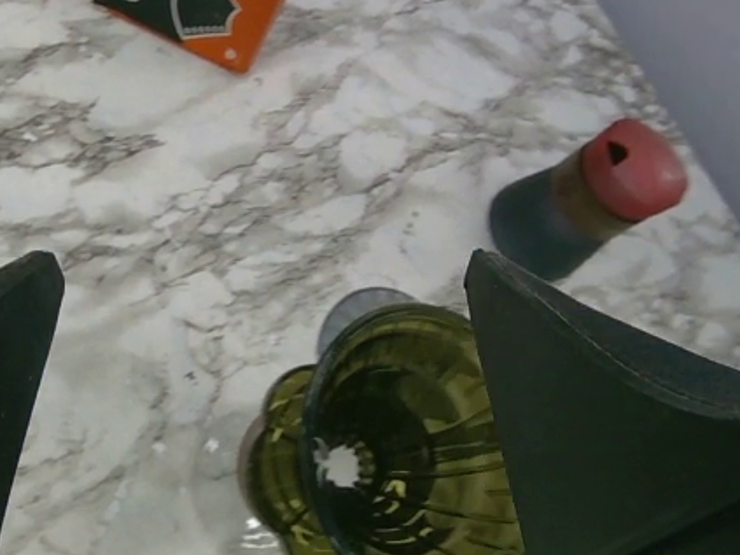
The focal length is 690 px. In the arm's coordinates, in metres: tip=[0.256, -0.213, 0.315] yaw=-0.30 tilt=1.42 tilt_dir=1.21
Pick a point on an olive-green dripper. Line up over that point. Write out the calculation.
Olive-green dripper: pixel (371, 470)
Spot straight below the gripper: (95, 465)
Error right in the image: about 0.110 m
Error up in the image: about -0.013 m
Image right, in the arm's axes = (cos(yaw), sin(yaw)) = (cos(-0.30), sin(-0.30)) = (0.955, -0.296)
Image up, in the arm's axes = (-sin(yaw), cos(yaw)) = (0.296, 0.955)
Move = error right * image right + error up * image up = 0.110 * (0.955, -0.296) + (-0.013) * (0.296, 0.955) = (0.101, -0.045) m
New position = tip + move = (0.256, -0.213) + (0.101, -0.045) = (0.357, -0.258) m
Length of the move = sqrt(0.101^2 + (-0.045)^2) = 0.111 m
Lined up before moving (within 0.02 m)? 0.111 >= 0.02, so no
